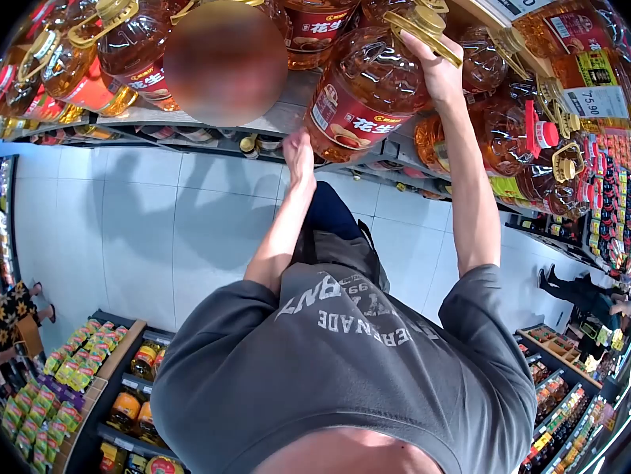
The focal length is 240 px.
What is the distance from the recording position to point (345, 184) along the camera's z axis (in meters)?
1.401

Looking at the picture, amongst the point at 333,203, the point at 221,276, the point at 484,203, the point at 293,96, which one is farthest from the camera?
the point at 221,276

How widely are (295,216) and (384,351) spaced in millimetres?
278

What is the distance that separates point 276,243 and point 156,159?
51.82 inches

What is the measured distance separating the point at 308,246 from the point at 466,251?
310 mm

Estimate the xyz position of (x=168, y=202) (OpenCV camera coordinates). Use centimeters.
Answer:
(-89.7, -21.4, 127.2)

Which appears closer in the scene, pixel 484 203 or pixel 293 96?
pixel 484 203

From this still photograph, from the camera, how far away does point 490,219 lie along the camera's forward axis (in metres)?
0.261

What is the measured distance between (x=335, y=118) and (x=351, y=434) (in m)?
0.376

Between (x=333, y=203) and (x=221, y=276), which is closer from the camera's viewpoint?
(x=333, y=203)

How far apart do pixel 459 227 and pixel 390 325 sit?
175 mm

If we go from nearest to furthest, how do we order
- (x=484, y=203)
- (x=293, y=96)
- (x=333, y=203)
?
(x=484, y=203), (x=293, y=96), (x=333, y=203)

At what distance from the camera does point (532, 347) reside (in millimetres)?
1888

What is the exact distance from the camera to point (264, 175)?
52.76 inches

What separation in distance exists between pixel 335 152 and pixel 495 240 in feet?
1.049

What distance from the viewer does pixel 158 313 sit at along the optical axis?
4.507ft

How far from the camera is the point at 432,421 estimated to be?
128 millimetres

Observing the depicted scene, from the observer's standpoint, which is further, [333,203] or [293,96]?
[333,203]

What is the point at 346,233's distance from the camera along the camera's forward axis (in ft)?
2.083

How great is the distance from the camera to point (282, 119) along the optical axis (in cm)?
48.5

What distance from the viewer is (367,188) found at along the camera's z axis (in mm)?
1426

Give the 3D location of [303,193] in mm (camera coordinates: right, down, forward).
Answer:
(-20, -76, 417)

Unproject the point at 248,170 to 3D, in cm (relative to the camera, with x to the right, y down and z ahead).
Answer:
(-38.1, -37.4, 130.4)
